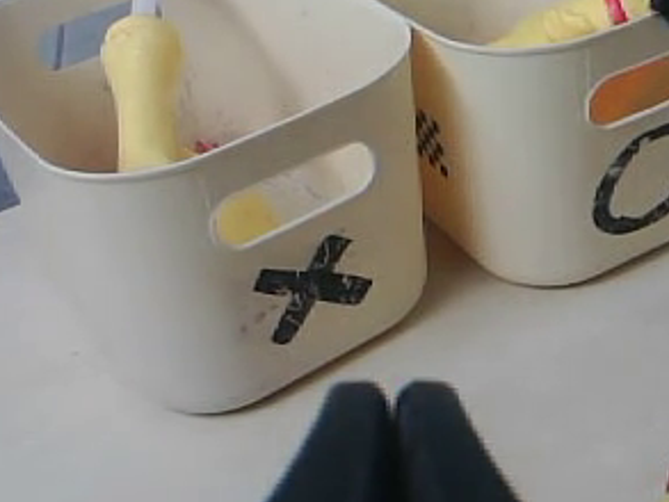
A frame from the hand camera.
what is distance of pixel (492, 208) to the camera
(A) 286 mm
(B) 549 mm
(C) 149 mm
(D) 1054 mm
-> B
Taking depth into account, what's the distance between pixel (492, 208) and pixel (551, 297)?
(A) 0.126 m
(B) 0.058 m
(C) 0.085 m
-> B
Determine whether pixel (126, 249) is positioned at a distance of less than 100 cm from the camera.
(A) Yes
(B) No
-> A
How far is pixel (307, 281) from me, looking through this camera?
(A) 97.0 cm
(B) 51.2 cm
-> B
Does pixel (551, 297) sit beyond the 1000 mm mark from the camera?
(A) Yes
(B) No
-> B
